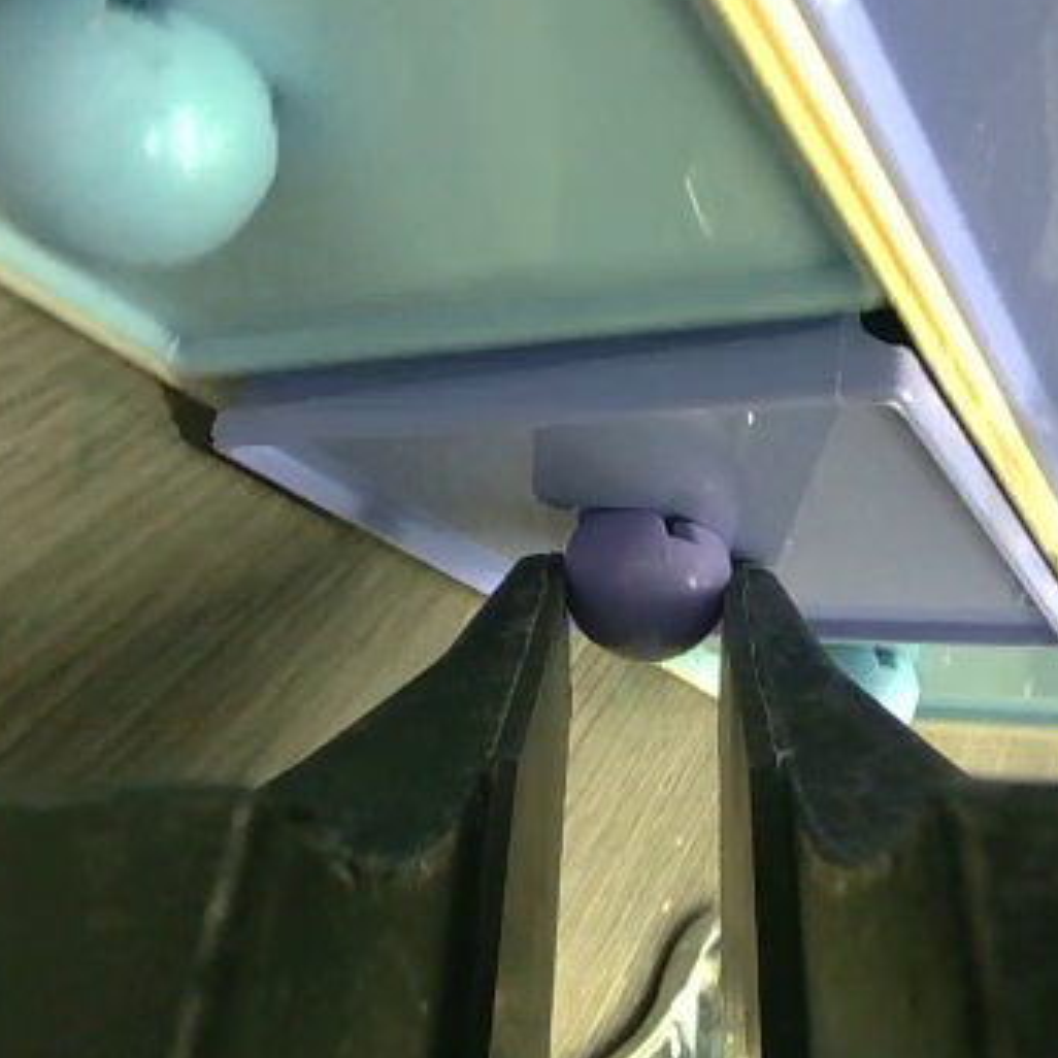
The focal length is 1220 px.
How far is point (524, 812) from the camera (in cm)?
7.5
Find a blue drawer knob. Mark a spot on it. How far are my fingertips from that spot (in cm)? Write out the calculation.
Where the fingertips would meet: at (632, 589), depth: about 14.9 cm
Blue drawer knob: at (125, 128), depth: about 7.2 cm
Ahead = object depth - fingertip depth = 7.2 - 14.9 = -7.7 cm
Right of the fingertips: about -2.9 cm
Down from the fingertips: about -3.6 cm
Straight-line distance = sqrt(ahead^2 + right^2 + down^2) = sqrt((-7.7)^2 + (-2.9)^2 + (-3.6)^2) = 9.0 cm
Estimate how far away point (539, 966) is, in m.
0.086
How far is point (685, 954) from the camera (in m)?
0.216
